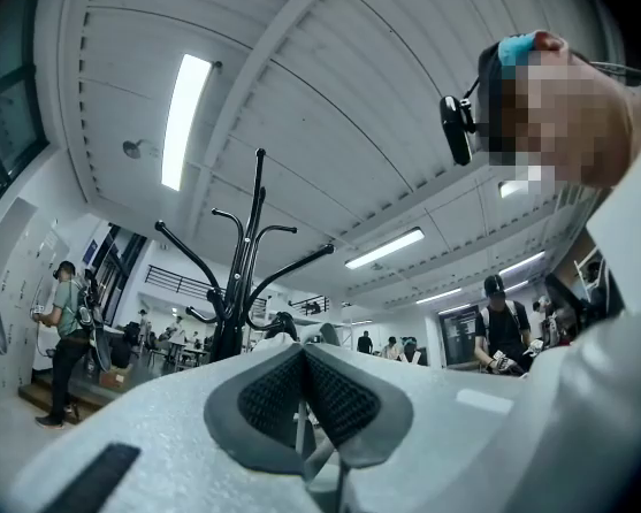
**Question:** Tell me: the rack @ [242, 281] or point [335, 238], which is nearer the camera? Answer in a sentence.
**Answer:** Comparing how far the rack @ [242, 281] and point [335, 238] are from the camera, the nearer is the rack @ [242, 281].

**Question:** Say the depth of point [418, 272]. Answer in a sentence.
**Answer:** Relative to the camera, point [418, 272] sits at a depth of 11.3 feet.

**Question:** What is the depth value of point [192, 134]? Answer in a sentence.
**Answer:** Point [192, 134] lies at roughly 3.8 feet from the camera.

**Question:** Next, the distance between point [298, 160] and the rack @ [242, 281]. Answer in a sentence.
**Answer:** The actual distance between point [298, 160] and the rack @ [242, 281] is close to 5.2 feet.

